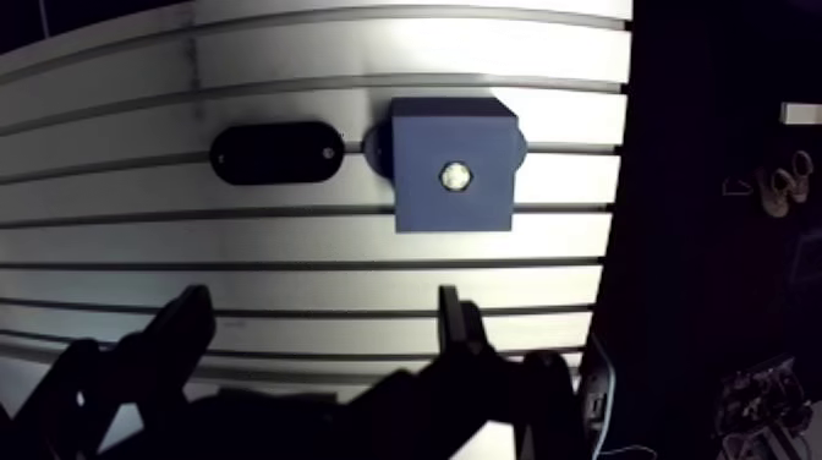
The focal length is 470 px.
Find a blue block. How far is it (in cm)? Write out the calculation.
Position in the image: (449, 130)
Edge pixels: (393, 165), (521, 163)
Size in the image = sqrt((521 - 393)^2 + (165 - 163)^2) = 128 px
Real size: about 7.6 cm
Depth = focal length * real size / size in the image = 470 * 7.6 / 128 = 27.9 cm
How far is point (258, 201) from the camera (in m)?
0.361
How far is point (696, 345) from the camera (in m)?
1.686
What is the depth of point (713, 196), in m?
1.389
